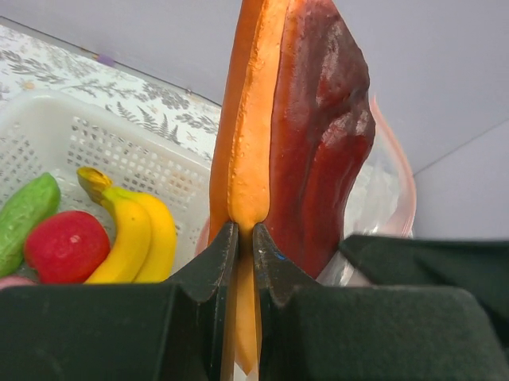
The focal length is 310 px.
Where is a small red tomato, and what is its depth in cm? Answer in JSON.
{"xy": [67, 246], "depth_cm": 29.5}
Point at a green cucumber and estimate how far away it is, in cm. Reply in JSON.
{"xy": [34, 202], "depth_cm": 32.5}
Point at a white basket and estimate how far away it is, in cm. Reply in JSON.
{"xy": [57, 134], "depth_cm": 35.4}
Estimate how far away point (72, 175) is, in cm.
40.3
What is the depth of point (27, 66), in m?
0.447
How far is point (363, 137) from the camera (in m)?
0.157
